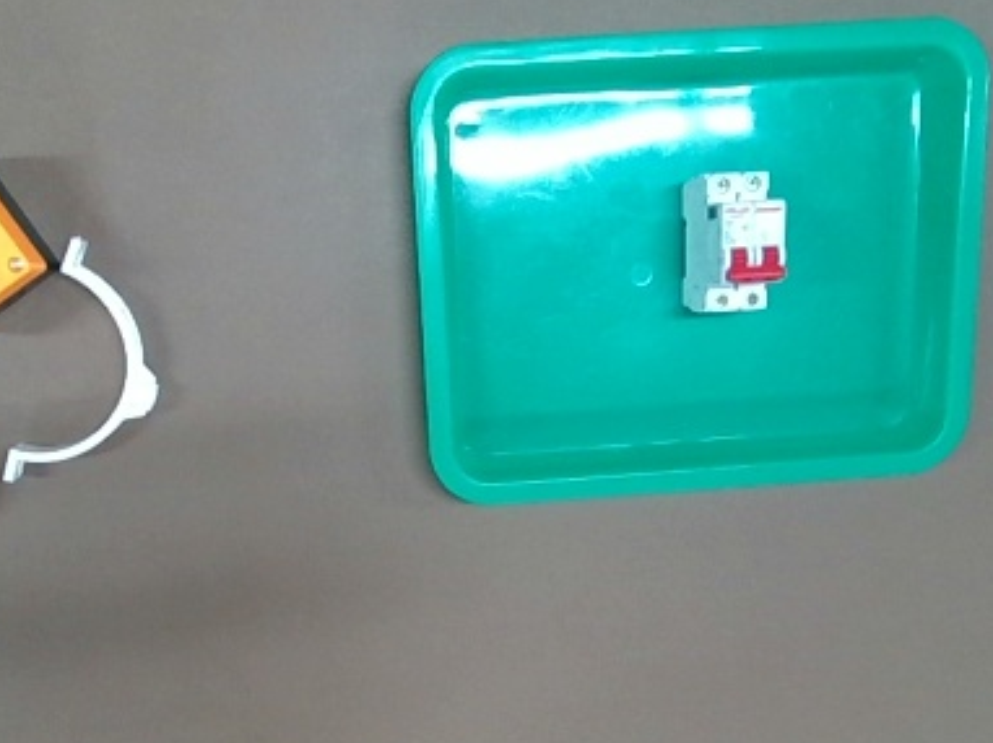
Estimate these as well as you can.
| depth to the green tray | 63.0 cm |
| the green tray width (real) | 33.1 cm |
